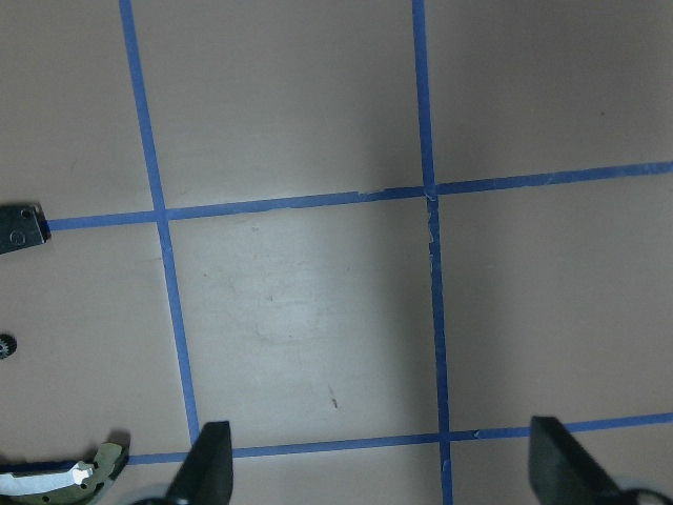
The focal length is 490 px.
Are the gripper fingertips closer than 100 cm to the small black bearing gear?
Yes.
